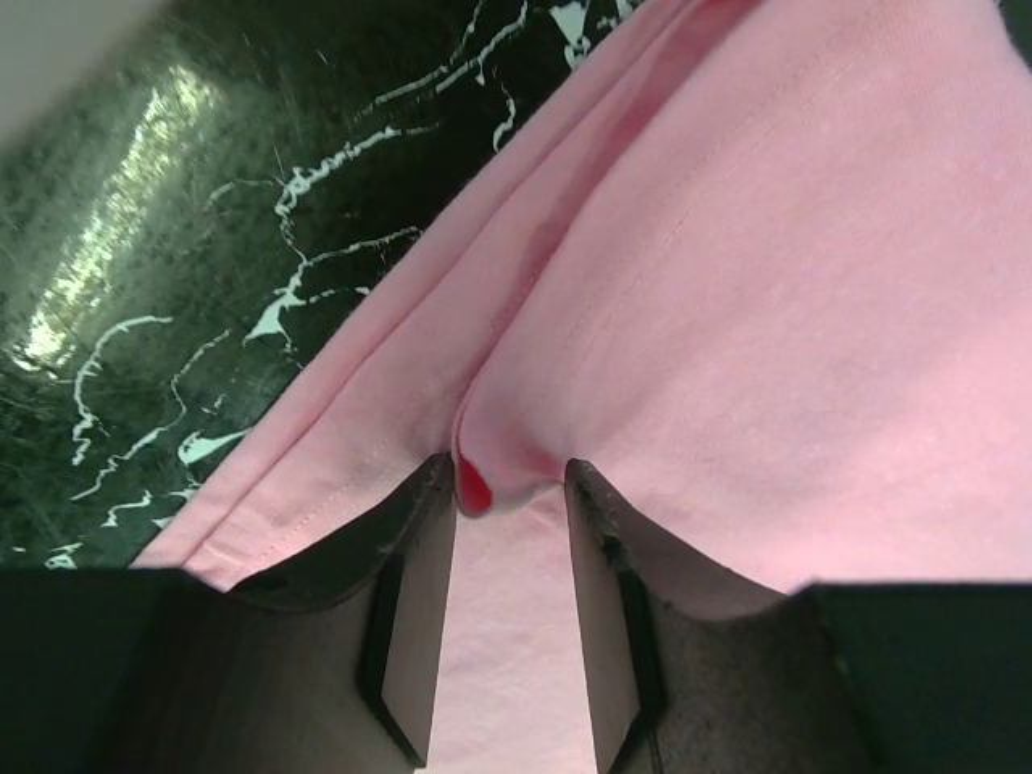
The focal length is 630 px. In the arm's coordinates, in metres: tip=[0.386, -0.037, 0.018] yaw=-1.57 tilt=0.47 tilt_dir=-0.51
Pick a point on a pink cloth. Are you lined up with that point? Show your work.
Pink cloth: at (732, 282)
Spot straight below the gripper: (508, 469)
Gap right in the picture ≈ 0.050 m
Gap up in the picture ≈ 0.044 m
Picture right, in the arm's axes = (cos(yaw), sin(yaw)) = (cos(-1.57), sin(-1.57)) = (0.001, -1.000)
Picture up, in the arm's axes = (-sin(yaw), cos(yaw)) = (1.000, 0.001)
Move = gap right * picture right + gap up * picture up = 0.050 * (0.001, -1.000) + 0.044 * (1.000, 0.001) = (0.044, -0.050) m
New position = tip + move = (0.386, -0.037) + (0.044, -0.050) = (0.430, -0.087) m
Distance to move = sqrt(0.044^2 + (-0.050)^2) = 0.067 m
Lined up (within 0.02 m)? 0.067 >= 0.02, so no
